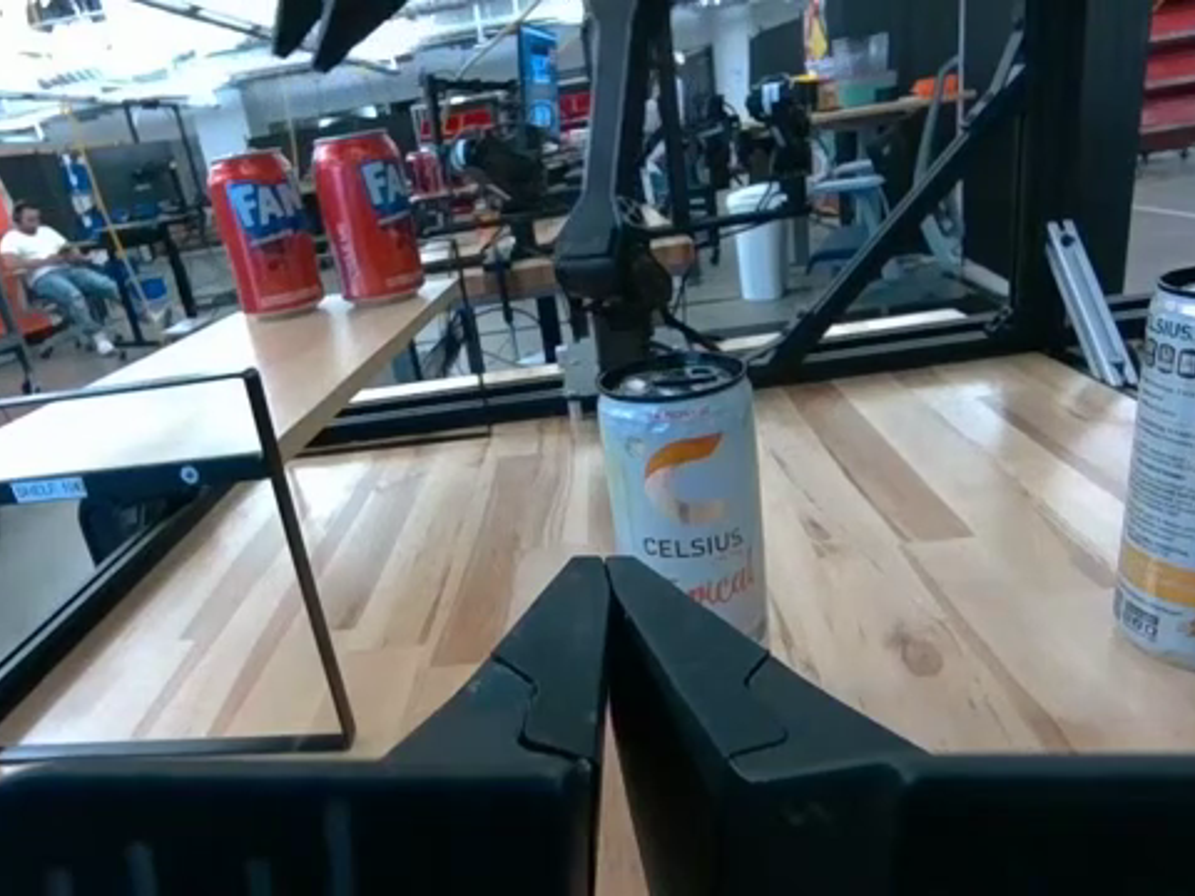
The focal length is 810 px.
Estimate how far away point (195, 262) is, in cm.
428.2
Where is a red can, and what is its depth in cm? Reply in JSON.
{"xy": [257, 200], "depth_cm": 59.2}
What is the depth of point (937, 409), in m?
0.630
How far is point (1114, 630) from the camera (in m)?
0.359
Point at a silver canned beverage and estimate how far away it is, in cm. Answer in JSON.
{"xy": [675, 399], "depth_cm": 27.9}
